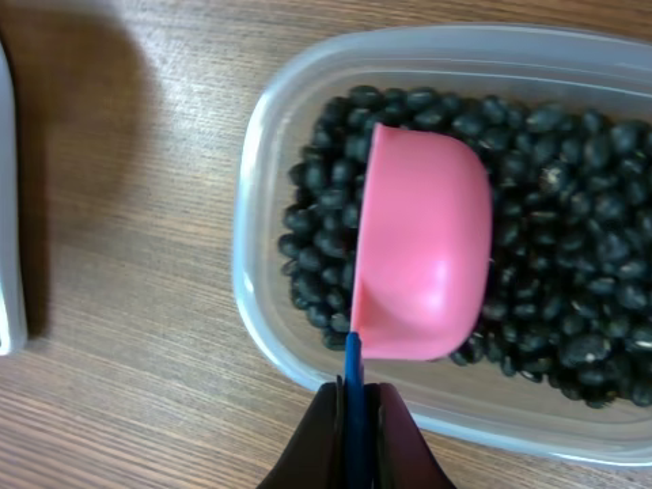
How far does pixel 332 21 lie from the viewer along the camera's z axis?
199 mm

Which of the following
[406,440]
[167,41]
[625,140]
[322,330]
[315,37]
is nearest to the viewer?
[406,440]

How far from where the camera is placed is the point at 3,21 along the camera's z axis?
0.837 ft

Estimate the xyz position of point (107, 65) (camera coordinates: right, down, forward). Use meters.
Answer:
(-0.114, -0.094, 0.239)

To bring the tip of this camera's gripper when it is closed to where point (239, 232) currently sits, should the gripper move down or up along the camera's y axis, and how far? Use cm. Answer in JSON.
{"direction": "up", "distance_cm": 3.8}

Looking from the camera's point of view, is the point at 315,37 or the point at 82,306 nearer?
the point at 315,37

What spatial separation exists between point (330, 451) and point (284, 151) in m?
0.105

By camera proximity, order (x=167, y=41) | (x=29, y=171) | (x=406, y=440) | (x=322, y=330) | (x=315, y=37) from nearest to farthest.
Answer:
1. (x=406, y=440)
2. (x=322, y=330)
3. (x=315, y=37)
4. (x=167, y=41)
5. (x=29, y=171)

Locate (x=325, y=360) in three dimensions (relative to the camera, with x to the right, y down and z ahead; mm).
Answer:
(0, 40, 154)

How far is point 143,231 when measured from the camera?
250 mm

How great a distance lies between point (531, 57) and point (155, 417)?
0.889 ft

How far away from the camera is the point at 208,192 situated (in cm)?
23.3

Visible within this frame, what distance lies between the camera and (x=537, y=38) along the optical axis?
0.371ft

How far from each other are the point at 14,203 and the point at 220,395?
16.0 centimetres

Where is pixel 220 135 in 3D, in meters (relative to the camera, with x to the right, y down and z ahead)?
(-0.052, -0.055, 0.226)

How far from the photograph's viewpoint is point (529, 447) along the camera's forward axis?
0.131 metres

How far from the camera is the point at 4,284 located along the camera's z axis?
0.264m

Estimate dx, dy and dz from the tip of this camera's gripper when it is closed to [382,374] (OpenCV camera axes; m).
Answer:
(0.020, 0.028, 0.116)

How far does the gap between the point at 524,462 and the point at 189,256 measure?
200 mm

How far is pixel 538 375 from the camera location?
0.147 meters

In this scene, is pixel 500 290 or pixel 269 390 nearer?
pixel 500 290

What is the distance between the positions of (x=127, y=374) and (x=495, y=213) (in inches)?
9.25

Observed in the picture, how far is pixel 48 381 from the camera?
0.294m

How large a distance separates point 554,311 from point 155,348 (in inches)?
8.49

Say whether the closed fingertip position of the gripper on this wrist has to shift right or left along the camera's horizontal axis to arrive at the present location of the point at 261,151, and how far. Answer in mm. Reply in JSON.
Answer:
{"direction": "left", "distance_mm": 27}

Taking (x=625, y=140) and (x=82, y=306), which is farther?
(x=82, y=306)

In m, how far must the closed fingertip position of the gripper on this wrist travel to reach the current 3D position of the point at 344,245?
0.069
